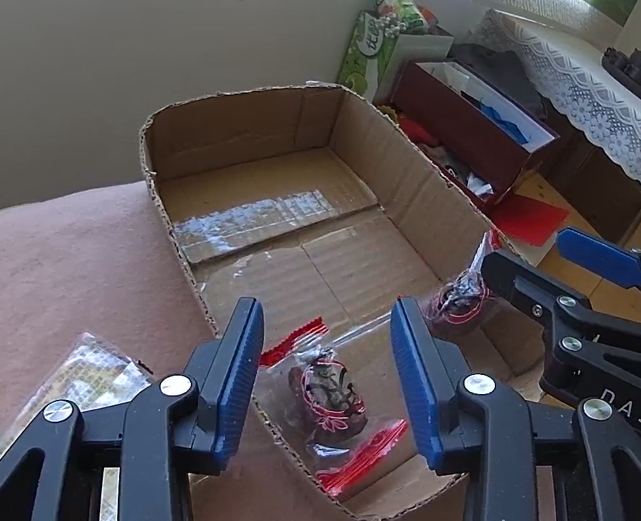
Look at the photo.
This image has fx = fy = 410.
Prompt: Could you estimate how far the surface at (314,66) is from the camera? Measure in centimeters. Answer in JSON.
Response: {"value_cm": 75.9}

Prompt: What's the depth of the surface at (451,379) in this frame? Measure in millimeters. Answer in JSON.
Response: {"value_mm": 85}

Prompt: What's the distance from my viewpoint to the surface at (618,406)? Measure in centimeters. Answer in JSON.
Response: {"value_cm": 9.2}

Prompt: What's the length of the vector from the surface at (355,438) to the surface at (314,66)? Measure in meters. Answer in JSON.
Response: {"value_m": 0.754}

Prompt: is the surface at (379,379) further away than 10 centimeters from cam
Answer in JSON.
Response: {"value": true}

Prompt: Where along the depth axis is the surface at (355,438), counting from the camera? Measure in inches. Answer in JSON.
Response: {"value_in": 6.9}

